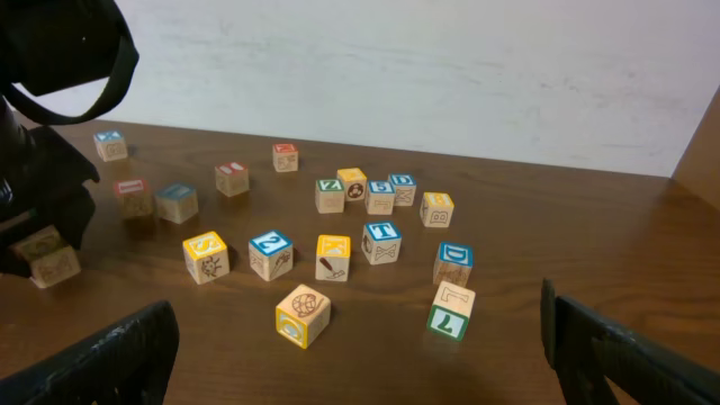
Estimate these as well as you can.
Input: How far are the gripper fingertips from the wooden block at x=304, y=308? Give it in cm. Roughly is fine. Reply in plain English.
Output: Straight-line range from the fingertips to the wooden block at x=304, y=308: 19 centimeters.
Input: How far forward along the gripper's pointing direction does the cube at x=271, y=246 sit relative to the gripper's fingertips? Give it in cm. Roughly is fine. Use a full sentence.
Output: Counting only the direction the gripper points, the cube at x=271, y=246 is ahead of the jaw tips by 21 centimeters.
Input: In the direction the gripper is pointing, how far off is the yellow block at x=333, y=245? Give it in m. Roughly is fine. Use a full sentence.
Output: The axial distance from the jaws to the yellow block at x=333, y=245 is 0.22 meters.
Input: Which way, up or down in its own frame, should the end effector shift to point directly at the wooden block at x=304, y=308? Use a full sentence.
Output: For pointing at the wooden block at x=304, y=308, the required vertical shift in the gripper's own frame is down.
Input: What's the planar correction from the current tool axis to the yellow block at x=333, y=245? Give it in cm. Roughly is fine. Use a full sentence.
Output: To center the yellow block at x=333, y=245 on the tool axis, the gripper moves 2 centimeters to the left and 11 centimeters down.
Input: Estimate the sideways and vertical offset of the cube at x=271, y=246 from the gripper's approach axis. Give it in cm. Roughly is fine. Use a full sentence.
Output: The alignment correction needed for the cube at x=271, y=246 in the gripper frame is 8 centimeters to the left and 10 centimeters down.
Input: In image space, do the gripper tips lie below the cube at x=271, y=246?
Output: Yes.
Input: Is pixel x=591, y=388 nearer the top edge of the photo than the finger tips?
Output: No.
